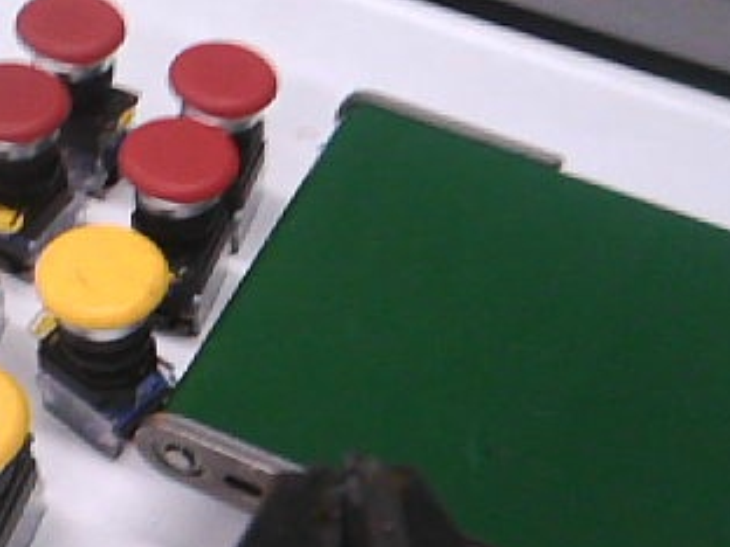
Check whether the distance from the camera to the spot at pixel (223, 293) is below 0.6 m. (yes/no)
Yes

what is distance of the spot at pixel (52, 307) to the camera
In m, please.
Close to 0.324 m.

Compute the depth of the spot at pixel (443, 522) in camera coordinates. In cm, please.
Around 10.5 cm.

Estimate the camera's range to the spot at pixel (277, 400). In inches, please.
I'd say 12.6 in.

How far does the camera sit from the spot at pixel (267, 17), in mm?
The depth is 539 mm.

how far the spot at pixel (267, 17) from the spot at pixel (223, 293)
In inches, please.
6.7 in

